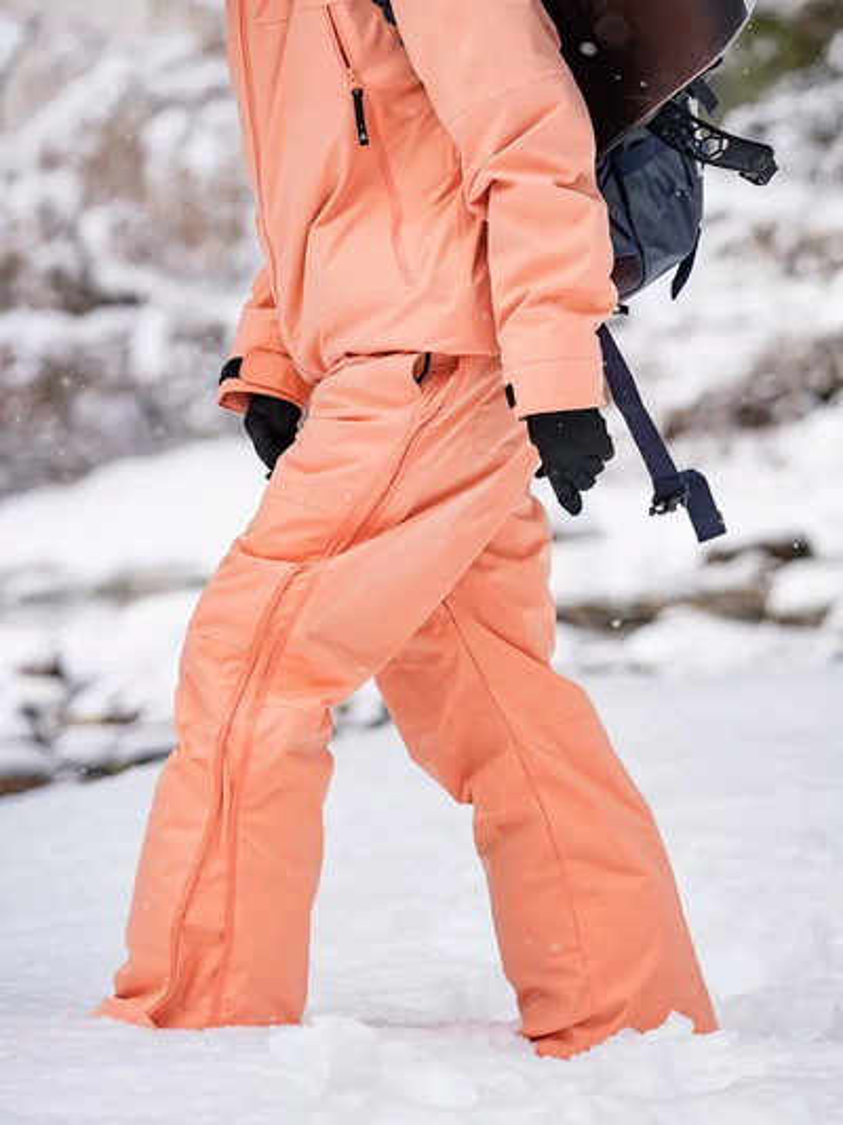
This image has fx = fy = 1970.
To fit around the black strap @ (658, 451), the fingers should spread 3.5 cm.
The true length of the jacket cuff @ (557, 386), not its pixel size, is 11.0 cm.
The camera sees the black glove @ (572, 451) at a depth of 231.9 cm.
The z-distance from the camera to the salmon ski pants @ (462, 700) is 262.7 cm.
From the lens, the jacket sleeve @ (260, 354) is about 276.3 cm away.
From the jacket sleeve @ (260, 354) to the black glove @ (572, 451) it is 62.1 cm.
